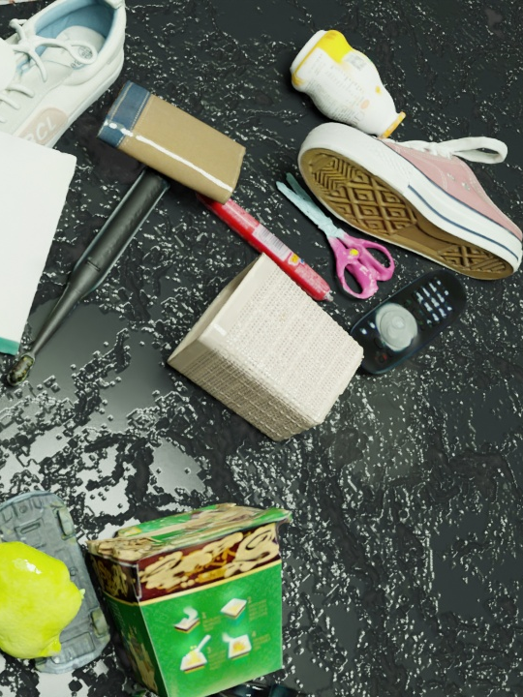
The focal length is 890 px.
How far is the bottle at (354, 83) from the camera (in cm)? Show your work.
Opposite edges: (302, 47), (394, 130)
True size across the line of sight ~ 11.2 cm
Size in the image = sqrt((394 - 302)**2 + (130 - 47)**2) = 124 px
Distance from the camera = focal length * true size / size in the image = 890 * 11.2 / 124 = 80.4 cm
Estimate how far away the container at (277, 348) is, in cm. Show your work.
Opposite edges: (208, 306), (334, 404)
True size across the line of sight ~ 12.2 cm
Size in the image = sqrt((334 - 208)**2 + (404 - 306)**2) = 160 px
Distance from the camera = focal length * true size / size in the image = 890 * 12.2 / 160 = 67.9 cm
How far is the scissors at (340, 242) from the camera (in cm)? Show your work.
Opposite edges: (276, 183), (378, 290)
True size across the line of sight ~ 13.0 cm
Size in the image = sqrt((378 - 276)**2 + (290 - 183)**2) = 148 px
Distance from the camera = focal length * true size / size in the image = 890 * 13.0 / 148 = 78.2 cm
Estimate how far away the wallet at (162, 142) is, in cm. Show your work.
Opposite edges: (111, 107), (238, 180)
True size across the line of sight ~ 11.9 cm
Size in the image = sqrt((238 - 111)**2 + (180 - 107)**2) = 146 px
Distance from the camera = focal length * true size / size in the image = 890 * 11.9 / 146 = 72.5 cm
